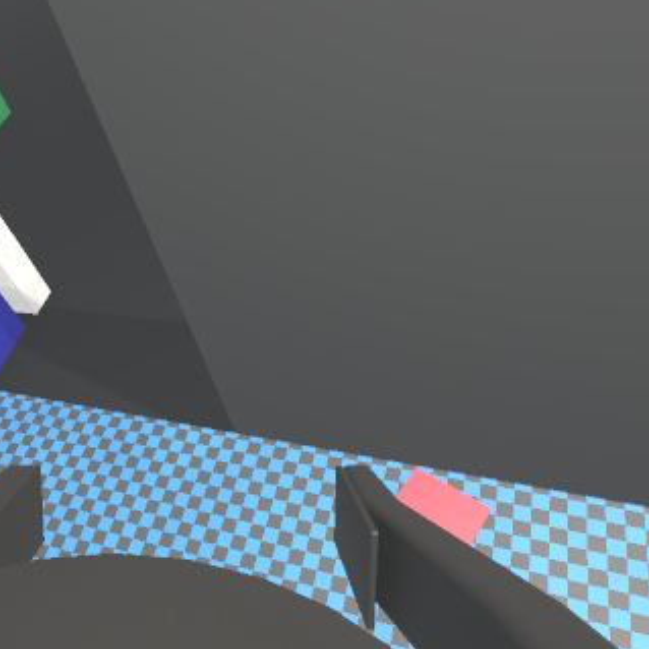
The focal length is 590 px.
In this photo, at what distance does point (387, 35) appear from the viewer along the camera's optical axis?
0.55 meters

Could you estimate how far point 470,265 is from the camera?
29.20 inches

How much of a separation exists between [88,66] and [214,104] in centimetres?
14.5

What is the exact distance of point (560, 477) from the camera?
1.08 m

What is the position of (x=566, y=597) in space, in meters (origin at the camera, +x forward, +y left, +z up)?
(0.345, -0.129, -0.150)

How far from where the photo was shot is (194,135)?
667mm

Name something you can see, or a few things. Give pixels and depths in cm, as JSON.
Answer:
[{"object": "tile", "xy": [444, 505], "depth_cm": 38.0}]

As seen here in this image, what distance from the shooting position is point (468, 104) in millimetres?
586

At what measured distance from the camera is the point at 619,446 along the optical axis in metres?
0.97

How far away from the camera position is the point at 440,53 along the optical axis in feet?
1.82

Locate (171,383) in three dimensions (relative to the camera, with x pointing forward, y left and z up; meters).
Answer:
(1.493, 0.397, -0.153)

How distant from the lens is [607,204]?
25.36 inches
